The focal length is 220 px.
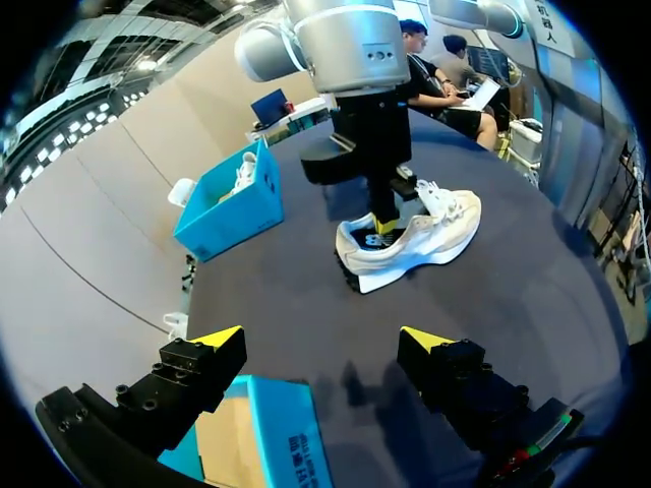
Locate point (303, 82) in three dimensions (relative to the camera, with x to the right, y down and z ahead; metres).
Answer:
(-0.210, -1.783, 1.793)

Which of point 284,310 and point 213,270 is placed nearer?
point 284,310

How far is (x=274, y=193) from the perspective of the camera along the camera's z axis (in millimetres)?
594

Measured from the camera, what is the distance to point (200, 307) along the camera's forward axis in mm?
494

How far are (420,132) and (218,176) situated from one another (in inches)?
31.11

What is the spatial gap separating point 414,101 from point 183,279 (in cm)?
249.7

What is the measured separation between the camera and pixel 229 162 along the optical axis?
74.3cm

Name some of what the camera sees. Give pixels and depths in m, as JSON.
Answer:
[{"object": "sneaker", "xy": [417, 239], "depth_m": 0.288}]

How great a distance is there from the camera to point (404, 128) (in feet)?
0.581

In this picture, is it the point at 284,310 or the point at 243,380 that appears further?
the point at 284,310

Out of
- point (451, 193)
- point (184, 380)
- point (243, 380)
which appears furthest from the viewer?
point (451, 193)

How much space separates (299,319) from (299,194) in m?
0.379

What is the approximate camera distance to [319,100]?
1623 mm

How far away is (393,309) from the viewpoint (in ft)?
1.063

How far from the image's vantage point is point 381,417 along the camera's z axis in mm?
227

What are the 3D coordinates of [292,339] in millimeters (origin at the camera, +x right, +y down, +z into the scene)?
(-55, 160, 357)

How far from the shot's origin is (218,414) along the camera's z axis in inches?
11.47

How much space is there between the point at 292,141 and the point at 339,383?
99.5cm
